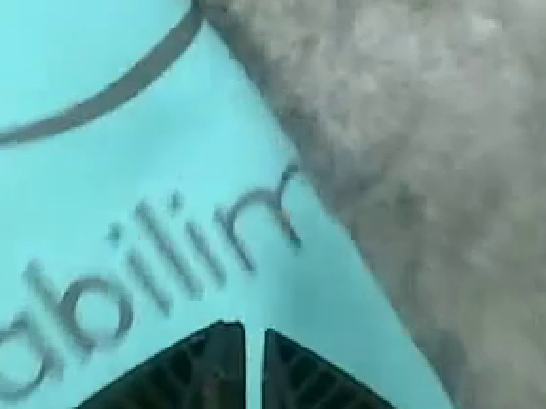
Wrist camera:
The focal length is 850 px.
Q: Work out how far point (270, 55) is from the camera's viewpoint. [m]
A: 0.143
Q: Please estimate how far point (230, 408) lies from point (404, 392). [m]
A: 0.052
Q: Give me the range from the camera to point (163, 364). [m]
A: 0.119
